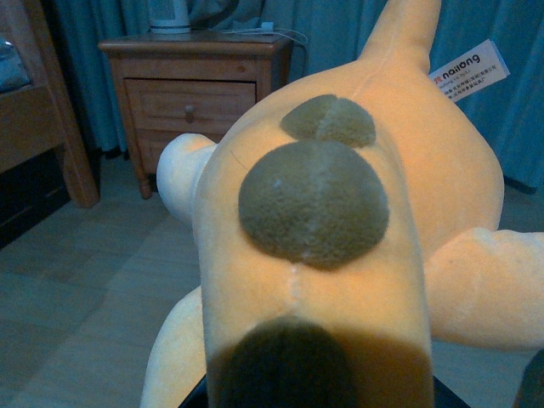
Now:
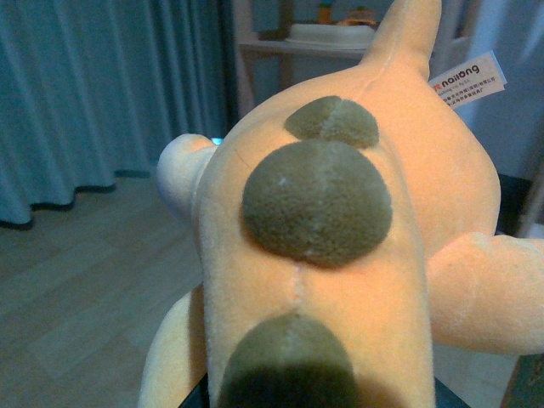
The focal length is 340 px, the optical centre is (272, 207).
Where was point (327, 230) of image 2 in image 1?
moved
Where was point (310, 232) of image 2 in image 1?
moved
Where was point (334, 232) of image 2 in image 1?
moved
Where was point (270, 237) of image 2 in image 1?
moved
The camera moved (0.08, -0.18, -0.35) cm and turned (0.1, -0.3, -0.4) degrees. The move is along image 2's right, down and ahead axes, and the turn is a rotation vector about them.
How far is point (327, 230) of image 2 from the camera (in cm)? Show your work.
Same point in image 1: it moved, so can't triangulate
Depth ~ 6.1 cm
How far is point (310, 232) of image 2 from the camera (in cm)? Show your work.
Same point in image 1: it moved, so can't triangulate
Depth ~ 6.1 cm
